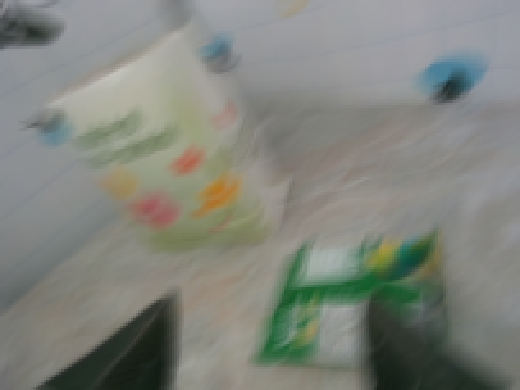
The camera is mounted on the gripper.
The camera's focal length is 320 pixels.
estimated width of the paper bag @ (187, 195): 19.6 centimetres
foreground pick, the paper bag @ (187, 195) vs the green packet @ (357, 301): the green packet
